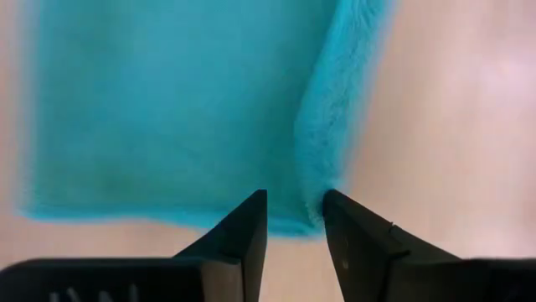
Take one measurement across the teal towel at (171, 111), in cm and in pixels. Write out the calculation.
Actual span ~ 13.9 cm
Edge pixels: (26, 106), (355, 118)
Apparent span = sqrt((355 - 26)**2 + (118 - 106)**2) = 329 px
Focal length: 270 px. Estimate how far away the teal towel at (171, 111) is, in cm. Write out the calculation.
Distance = focal length * actual span / apparent span = 270 * 13.9 / 329 = 11.4 cm
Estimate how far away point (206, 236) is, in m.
0.067
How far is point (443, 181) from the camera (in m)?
0.130
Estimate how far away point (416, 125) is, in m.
0.123
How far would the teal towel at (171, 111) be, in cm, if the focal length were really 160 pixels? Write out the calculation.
Distance = focal length * actual span / apparent span = 160 * 13.9 / 329 = 6.8 cm
